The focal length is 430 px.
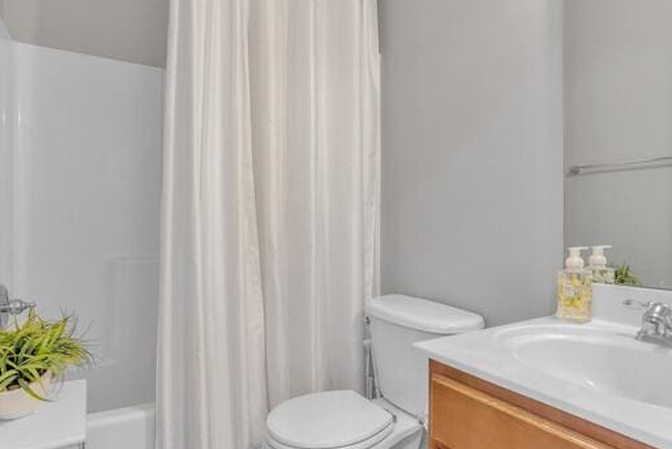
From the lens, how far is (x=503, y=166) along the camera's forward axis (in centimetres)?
134

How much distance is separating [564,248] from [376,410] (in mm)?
761

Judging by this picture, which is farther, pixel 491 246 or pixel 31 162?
pixel 31 162

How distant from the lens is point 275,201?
64.2 inches

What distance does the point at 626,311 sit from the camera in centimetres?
104

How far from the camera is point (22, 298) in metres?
1.79

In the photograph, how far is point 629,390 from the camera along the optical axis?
886 mm

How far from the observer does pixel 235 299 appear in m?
1.52

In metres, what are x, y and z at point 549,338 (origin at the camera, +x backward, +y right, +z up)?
(-1.00, 0.52, -0.28)

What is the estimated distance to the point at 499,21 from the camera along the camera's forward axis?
136cm

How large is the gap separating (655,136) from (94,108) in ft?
6.76

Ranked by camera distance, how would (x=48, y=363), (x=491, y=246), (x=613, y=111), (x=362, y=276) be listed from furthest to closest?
1. (x=362, y=276)
2. (x=491, y=246)
3. (x=613, y=111)
4. (x=48, y=363)

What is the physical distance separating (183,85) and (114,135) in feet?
2.17

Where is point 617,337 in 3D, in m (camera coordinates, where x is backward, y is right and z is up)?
(-0.96, 0.66, -0.26)

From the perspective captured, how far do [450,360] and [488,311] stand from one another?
0.57 metres

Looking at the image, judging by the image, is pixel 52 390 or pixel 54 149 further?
pixel 54 149

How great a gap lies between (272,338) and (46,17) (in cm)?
163

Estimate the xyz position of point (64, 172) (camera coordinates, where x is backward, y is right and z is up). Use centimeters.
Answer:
(-189, -113, 21)

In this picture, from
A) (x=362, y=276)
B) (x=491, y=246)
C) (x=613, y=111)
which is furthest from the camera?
(x=362, y=276)

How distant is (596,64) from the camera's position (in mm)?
1159

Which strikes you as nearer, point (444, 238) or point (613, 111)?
point (613, 111)

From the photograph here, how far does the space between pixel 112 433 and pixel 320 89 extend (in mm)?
1404

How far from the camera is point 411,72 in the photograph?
1725 mm
